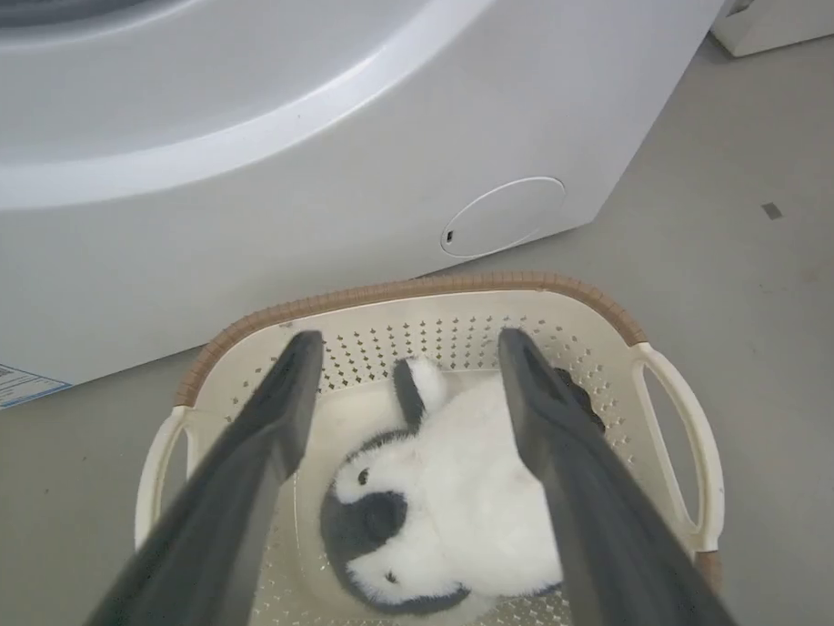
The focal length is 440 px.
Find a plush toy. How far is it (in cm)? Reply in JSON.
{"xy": [437, 529], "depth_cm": 27.9}
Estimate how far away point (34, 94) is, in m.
0.189
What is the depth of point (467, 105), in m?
0.249
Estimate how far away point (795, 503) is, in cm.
36.9
